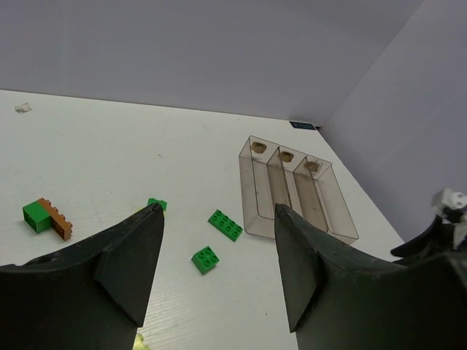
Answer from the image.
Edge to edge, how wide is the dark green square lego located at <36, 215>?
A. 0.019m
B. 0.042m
B.
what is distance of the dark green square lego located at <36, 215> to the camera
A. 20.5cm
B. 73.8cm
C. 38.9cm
C.
